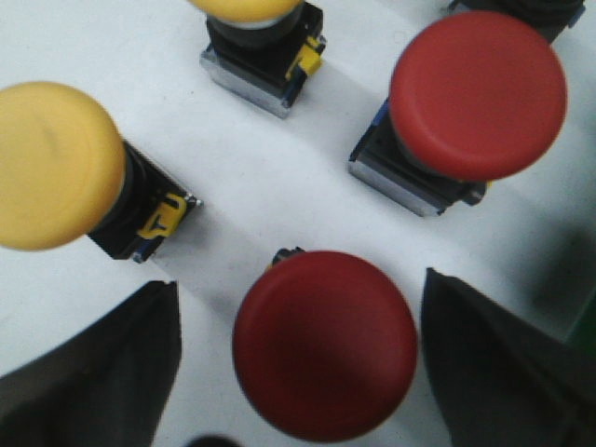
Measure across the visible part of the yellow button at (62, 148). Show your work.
Actual size: about 3.5 cm
Endpoints: (62, 85), (62, 243)
Size in the image = 243 - 85 = 158 px
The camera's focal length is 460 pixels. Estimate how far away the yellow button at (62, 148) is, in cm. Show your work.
Depth = focal length * actual size / size in the image = 460 * 3.5 / 158 = 10.2 cm
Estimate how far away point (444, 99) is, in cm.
9.9
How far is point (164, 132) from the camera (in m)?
0.177
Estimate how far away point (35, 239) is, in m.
0.097
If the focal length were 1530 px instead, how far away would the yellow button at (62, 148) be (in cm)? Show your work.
Depth = focal length * actual size / size in the image = 1530 * 3.5 / 158 = 33.9 cm
